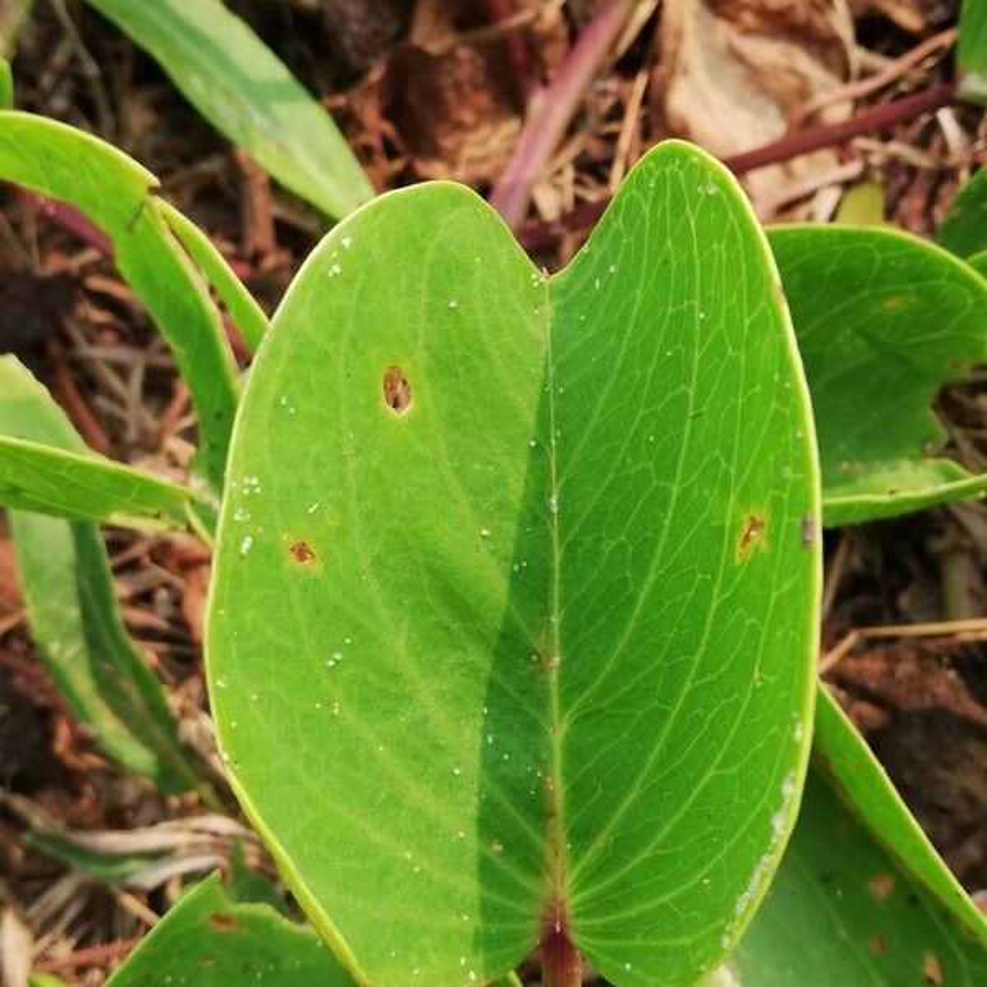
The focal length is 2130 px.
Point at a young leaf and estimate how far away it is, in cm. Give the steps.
Position in the image: (523, 584)
Endpoints: (484, 979), (655, 150)
Apparent size = sqrt((655 - 484)**2 + (979 - 150)**2) = 846 px
Physical size ~ 7.3 cm
Depth = focal length * physical size / apparent size = 2130 * 7.3 / 846 = 18.4 cm
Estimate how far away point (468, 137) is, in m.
0.271
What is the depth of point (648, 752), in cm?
18.4
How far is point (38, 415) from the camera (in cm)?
22.6
